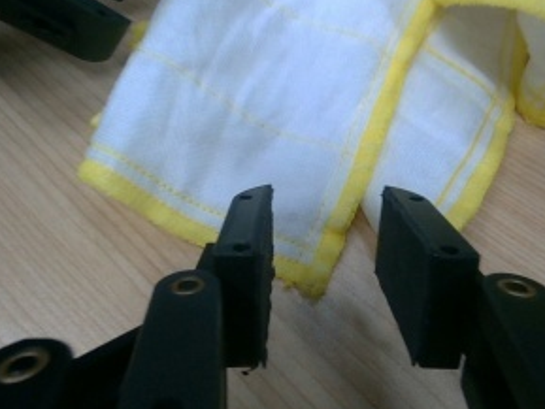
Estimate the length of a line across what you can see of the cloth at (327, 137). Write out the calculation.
Real size ≈ 14.8 cm
Edges: (93, 137), (508, 137)
Size in the image = 508 - 93 = 415 px
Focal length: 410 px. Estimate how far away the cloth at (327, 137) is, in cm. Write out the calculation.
Distance from the camera = focal length × real size / size in the image = 410 × 14.8 / 415 = 14.6 cm
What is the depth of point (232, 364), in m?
0.077
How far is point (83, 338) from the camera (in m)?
0.121
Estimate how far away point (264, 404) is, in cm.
11.1
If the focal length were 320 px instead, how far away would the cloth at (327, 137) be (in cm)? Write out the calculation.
Distance from the camera = focal length × real size / size in the image = 320 × 14.8 / 415 = 11.4 cm
